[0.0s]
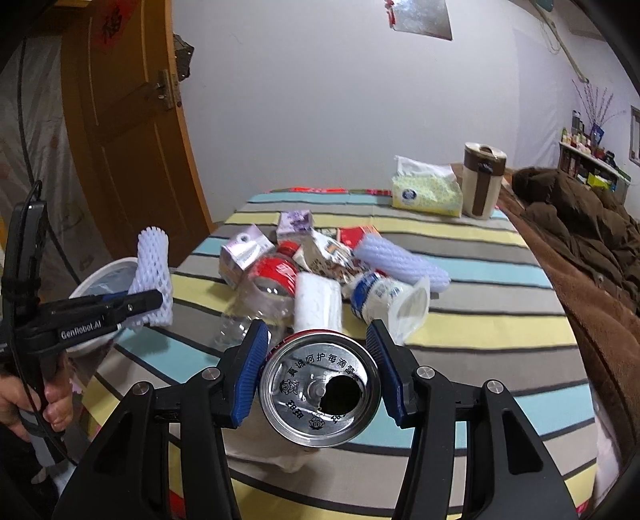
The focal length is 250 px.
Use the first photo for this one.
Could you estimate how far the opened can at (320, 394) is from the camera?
I'd estimate 3 in.
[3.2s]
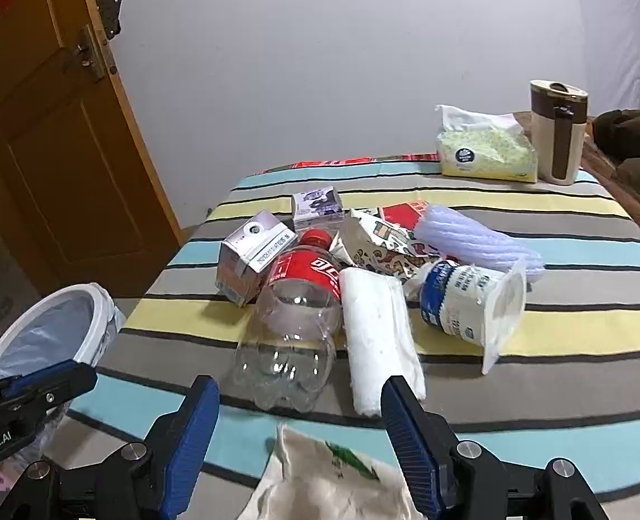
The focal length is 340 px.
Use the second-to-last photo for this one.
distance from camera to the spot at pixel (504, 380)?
About 6 in.
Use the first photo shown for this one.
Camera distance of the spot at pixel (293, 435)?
3 in or so.
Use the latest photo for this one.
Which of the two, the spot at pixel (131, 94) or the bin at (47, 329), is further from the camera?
I'd go with the spot at pixel (131, 94).
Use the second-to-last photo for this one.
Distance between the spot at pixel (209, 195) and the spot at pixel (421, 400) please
Around 61 in, point to point.
